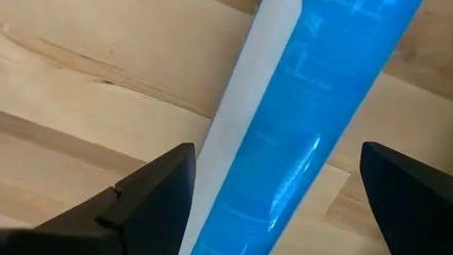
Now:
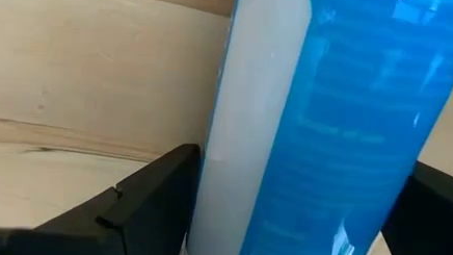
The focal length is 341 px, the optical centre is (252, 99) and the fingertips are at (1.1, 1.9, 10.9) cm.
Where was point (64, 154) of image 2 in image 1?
[119, 88]
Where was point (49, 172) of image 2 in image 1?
[107, 99]
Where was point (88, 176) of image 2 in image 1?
[132, 106]
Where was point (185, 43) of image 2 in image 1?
[216, 26]
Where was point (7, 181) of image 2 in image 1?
[79, 100]
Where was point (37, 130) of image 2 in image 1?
[105, 68]
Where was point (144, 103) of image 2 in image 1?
[181, 62]
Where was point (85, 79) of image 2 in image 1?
[145, 39]
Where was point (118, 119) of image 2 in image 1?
[161, 69]
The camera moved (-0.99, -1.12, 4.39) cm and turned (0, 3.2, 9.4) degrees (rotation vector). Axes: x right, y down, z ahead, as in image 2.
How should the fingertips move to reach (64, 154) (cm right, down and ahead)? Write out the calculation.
Match in image 1: (119, 88)
Lens distortion: small
With the camera's turn undone = (119, 88) rotated by (0, -3.2, -9.4) degrees = (97, 112)
Parallax in y = 112 - 154 = -42 px
Pixels from centre = 112 - 99 = 13 px
Depth = (focal length × move down - pixels from centre × move ahead) / parallax = (341 × (-1.12) - 13 × 4.39) / (-42) = (-381.92 - 57.07) / (-42) = -438.99 / (-42) = 10.5 cm
Right of the camera = (x - centre x) × depth / focal length = (64 - 252) × 10.5 / 341 = -5.8 cm
Down from the camera = (y - centre y) × depth / focal length = (154 - 99) × 10.5 / 341 = 1.7 cm
From the fingertips = (right, down, depth) - fingertips = (-5.8, 1.7, 10.5) - (1.1, 1.9, 10.9) = (-6.9, -0.2, -0.4) cm
Between the fingers? no
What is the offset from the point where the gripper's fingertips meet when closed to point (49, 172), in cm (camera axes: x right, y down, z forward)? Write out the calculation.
Match in image 1: (107, 99)
Lens distortion: small
With the camera's turn undone = (107, 99) rotated by (0, -3.2, -9.4) degrees = (86, 125)
Parallax in y = 125 - 172 = -47 px
Pixels from centre = 125 - 99 = 26 px
Depth = (focal length × move down - pixels from centre × move ahead) / parallax = (341 × (-1.12) - 26 × 4.39) / (-47) = (-381.92 - 114.14) / (-47) = -496.06 / (-47) = 10.6 cm
Right of the camera = (x - centre x) × depth / focal length = (49 - 252) × 10.6 / 341 = -6.3 cm
Down from the camera = (y - centre y) × depth / focal length = (172 - 99) × 10.6 / 341 = 2.3 cm
From the fingertips = (right, down, depth) - fingertips = (-6.3, 2.3, 10.6) - (1.1, 1.9, 10.9) = (-7.4, 0.4, -0.3) cm
Between the fingers? no
